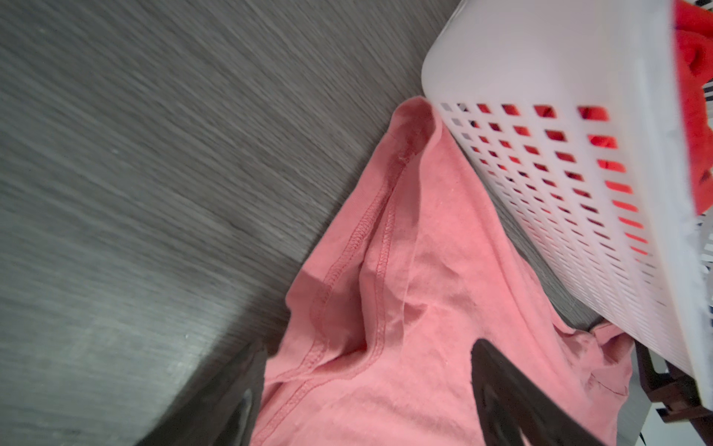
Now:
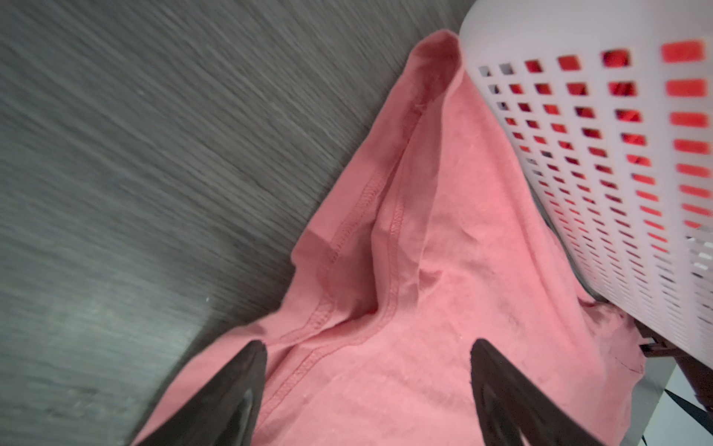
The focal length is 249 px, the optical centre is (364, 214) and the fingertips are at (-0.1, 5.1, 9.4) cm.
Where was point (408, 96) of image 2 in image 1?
[392, 150]
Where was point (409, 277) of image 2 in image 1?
[395, 315]
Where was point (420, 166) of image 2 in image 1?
[404, 211]
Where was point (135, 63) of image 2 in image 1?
[108, 125]
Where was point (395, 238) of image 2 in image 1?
[382, 278]
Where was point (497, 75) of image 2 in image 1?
[456, 111]
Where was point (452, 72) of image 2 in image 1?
[431, 128]
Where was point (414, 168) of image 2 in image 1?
[398, 213]
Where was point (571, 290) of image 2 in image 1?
[547, 322]
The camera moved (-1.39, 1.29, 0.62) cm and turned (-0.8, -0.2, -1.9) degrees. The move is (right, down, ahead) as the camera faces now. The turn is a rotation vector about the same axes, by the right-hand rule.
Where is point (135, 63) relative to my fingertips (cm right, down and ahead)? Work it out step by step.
In image 1: (108, 125)
Lens distortion: small
Without the rotation = (108, 125) rotated by (0.8, 0.2, 1.9) degrees = (112, 113)
Disparity in y = 113 − 63 = 50 px
Pixels from centre = 113 − 214 = -101 px
Depth = (focal length × move down − pixels from centre × move ahead) / disparity = (249 × 1.29 − (-101) × 0.62) / 50 = (321.21 − (-62.62)) / 50 = 383.83 / 50 = 7.7 cm
Right of the camera ≈ -7.1 cm
Down from the camera ≈ -4.3 cm
From the fingertips = (right, down, depth) − fingertips = (-7.1, -4.3, 7.7) − (-0.1, 5.1, 9.4) = (-7.0, -9.4, -1.7) cm
Would the fingertips close on that exact spot? no
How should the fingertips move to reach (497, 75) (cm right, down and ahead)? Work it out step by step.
In image 1: (456, 111)
Lens distortion: small
Without the rotation = (456, 111) rotated by (0.8, 0.2, 1.9) degrees = (461, 110)
Disparity in x = 461 − 497 = -36 px
Pixels from centre = 461 − 364 = 97 px
Depth = (focal length × move right − pixels from centre × move ahead) / disparity = (249 × (-1.39) − 97 × 0.62) / (-36) = (-346.11 − 60.14) / (-36) = -406.25 / (-36) = 11.3 cm
Right of the camera ≈ 6.0 cm
Down from the camera ≈ -5.9 cm
From the fingertips = (right, down, depth) − fingertips = (6.0, -5.9, 11.3) − (-0.1, 5.1, 9.4) = (6.1, -11.0, 1.9) cm
Would the fingertips close on that exact spot? no
